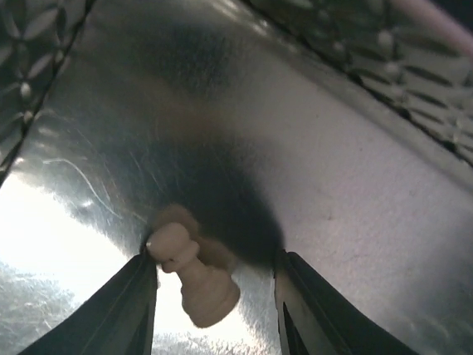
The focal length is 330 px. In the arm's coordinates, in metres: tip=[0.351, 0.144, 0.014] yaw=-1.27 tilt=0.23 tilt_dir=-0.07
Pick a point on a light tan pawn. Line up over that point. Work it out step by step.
Light tan pawn: pixel (211, 293)
Where the gripper would land: (216, 269)
Error right in the image ≈ -0.002 m
Error up in the image ≈ -0.003 m
Image right, in the arm's axes = (cos(yaw), sin(yaw)) = (cos(-1.27), sin(-1.27)) = (0.296, -0.955)
Image up, in the arm's axes = (-sin(yaw), cos(yaw)) = (0.955, 0.296)
Move = error right × image right + error up × image up = -0.002 × (0.296, -0.955) + (-0.003) × (0.955, 0.296) = (-0.003, 0.001) m
New position = tip + move = (0.351, 0.144) + (-0.003, 0.001) = (0.348, 0.145) m
Length of the move = √((-0.003)² + 0.001²) = 0.003 m
Lined up to begin with (within 0.02 m)? 0.003 < 0.02, so yes
